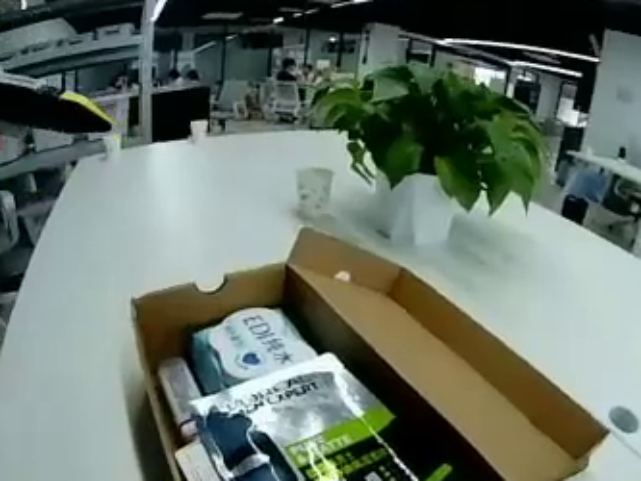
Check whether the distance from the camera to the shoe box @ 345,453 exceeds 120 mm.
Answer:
Yes
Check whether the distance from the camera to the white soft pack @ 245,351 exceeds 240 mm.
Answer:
Yes
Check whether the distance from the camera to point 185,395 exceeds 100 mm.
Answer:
Yes
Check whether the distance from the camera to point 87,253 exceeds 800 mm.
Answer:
No
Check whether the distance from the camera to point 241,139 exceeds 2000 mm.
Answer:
No
